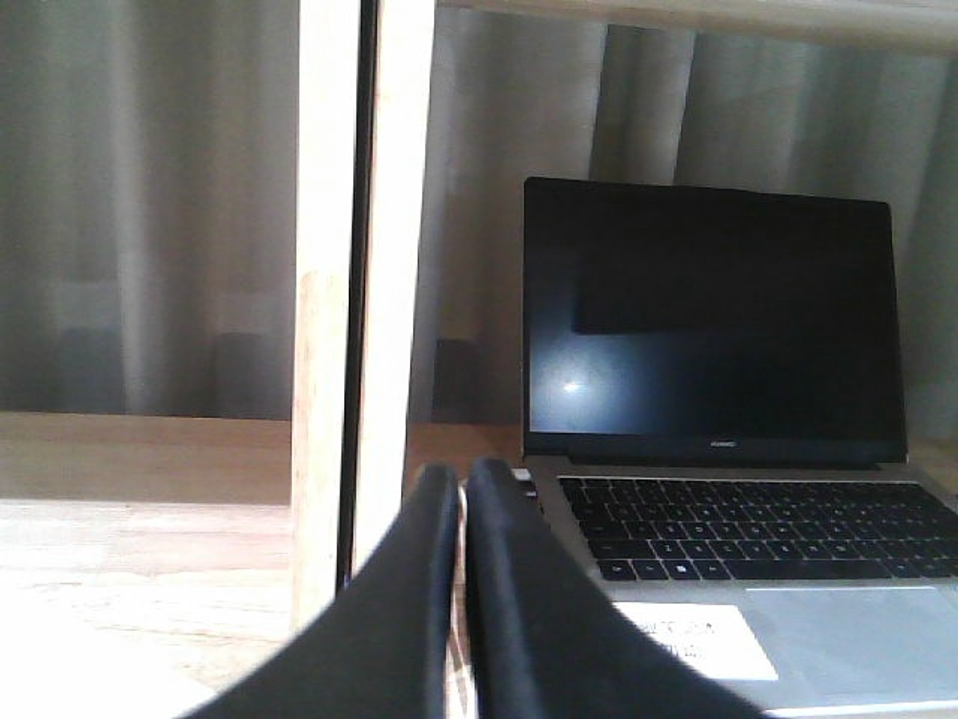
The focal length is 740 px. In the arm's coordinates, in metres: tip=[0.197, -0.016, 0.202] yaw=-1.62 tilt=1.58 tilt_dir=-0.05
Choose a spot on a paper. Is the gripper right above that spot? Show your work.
Paper: pixel (710, 635)
Spot straight below the gripper: (462, 510)
Offset right in the image ~ 0.145 m
Offset up in the image ~ 0.192 m, ignoring height (the point only appears below the landing spot because of the viewpoint)
Image right, in the arm's axes = (cos(yaw), sin(yaw)) = (cos(-1.62), sin(-1.62)) = (-0.049, -0.999)
Image up, in the arm's axes = (-sin(yaw), cos(yaw)) = (0.999, -0.049)
Move = offset right * image right + offset up * image up = 0.145 * (-0.049, -0.999) + 0.192 * (0.999, -0.049) = (0.185, -0.154) m
Target = tip + move = (0.197, -0.016) + (0.185, -0.154) = (0.382, -0.170) m
Length of the move = sqrt(0.185**2 + (-0.154)**2) = 0.241 m
Lined up (within 0.02 m)? 0.241 >= 0.02, so no
